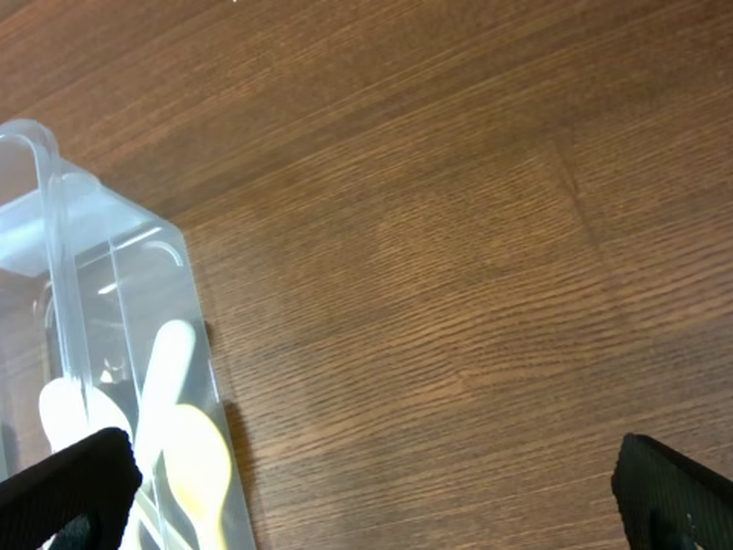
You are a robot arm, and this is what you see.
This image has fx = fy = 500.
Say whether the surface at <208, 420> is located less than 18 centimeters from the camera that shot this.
No

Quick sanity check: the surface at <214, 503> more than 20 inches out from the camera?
No

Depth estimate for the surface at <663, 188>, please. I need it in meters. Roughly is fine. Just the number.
0.21

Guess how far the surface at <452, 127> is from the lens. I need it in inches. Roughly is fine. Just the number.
10

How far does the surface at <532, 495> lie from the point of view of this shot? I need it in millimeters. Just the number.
204

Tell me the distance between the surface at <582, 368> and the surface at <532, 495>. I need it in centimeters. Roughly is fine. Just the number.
6

